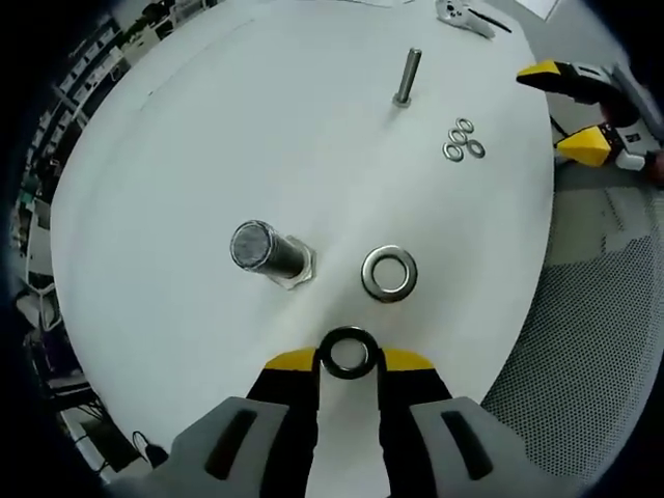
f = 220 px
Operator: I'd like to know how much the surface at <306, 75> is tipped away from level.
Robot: 0 deg
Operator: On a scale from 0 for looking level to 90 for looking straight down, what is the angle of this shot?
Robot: 80 deg
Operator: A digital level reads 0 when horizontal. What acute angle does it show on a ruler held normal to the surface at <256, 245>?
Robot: 84 deg
